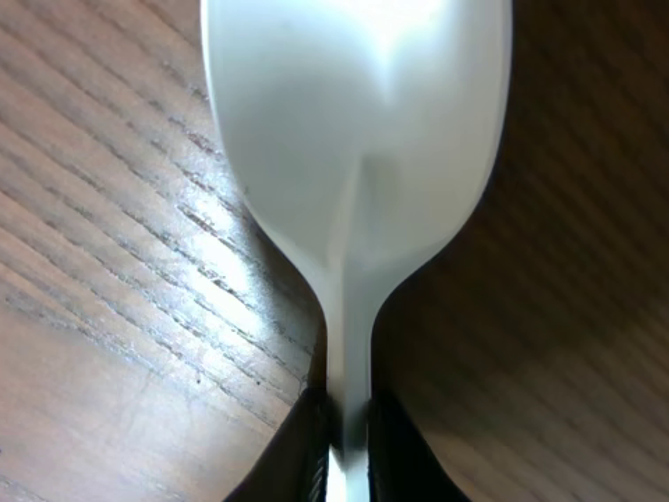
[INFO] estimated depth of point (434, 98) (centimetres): 6
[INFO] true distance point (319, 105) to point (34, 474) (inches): 5
